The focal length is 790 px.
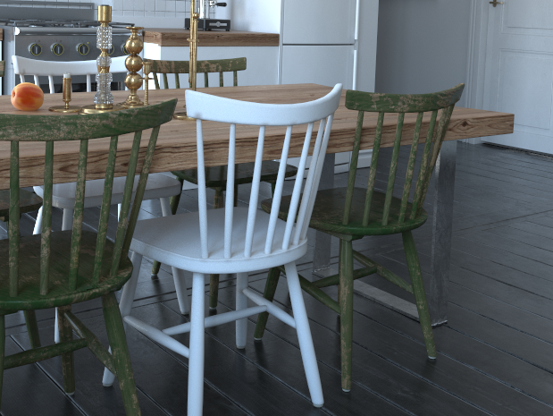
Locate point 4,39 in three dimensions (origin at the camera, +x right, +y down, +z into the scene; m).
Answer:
(-1.37, -0.84, 3.88)

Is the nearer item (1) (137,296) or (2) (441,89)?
(1) (137,296)

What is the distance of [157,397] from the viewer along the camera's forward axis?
7.10ft

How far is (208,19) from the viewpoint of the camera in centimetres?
449

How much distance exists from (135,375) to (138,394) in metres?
0.12

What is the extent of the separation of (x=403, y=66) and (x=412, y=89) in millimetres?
227

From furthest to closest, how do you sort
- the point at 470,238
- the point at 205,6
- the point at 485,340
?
the point at 205,6 → the point at 470,238 → the point at 485,340

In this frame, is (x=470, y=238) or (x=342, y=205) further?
(x=470, y=238)

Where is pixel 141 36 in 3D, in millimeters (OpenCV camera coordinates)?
(-732, -923, 4173)

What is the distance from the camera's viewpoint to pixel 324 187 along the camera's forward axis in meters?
3.07

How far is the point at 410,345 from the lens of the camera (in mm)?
2536

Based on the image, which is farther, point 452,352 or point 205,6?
point 205,6

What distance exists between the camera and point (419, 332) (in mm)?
2640

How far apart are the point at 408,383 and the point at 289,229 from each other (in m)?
0.65

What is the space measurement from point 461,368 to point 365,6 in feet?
10.1

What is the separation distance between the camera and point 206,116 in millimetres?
1722

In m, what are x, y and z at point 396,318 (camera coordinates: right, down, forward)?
(0.40, 0.37, 2.74)

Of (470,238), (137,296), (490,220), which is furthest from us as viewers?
(490,220)

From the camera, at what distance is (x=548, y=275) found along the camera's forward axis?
322 cm

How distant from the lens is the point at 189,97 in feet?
5.60

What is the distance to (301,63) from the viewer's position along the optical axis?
462 cm

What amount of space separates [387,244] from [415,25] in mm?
3587

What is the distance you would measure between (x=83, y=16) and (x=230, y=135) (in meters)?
3.20
